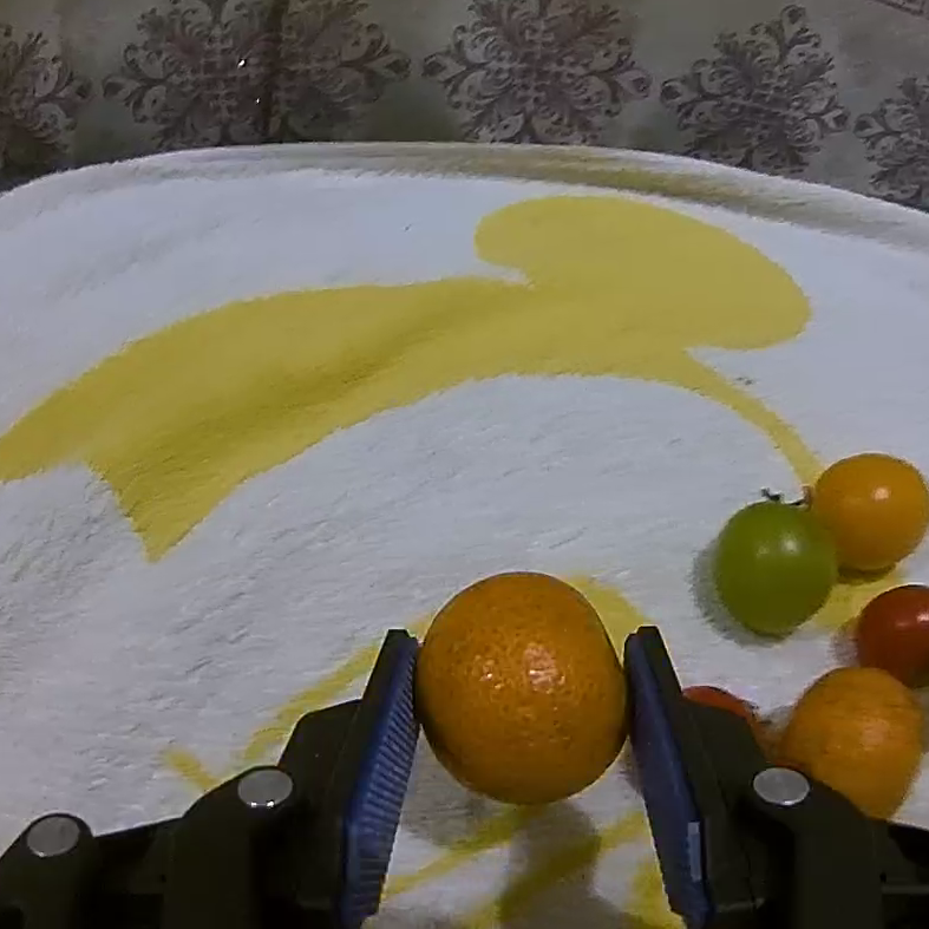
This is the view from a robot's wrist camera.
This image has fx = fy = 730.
| distance camera to the orange fruit near <519, 673> | 103 mm |
| real distance the green tomato near <776, 561> to the orange fruit near <519, 673> | 98 mm |
| the green tomato near <776, 561> depth from viewpoint | 176 mm |
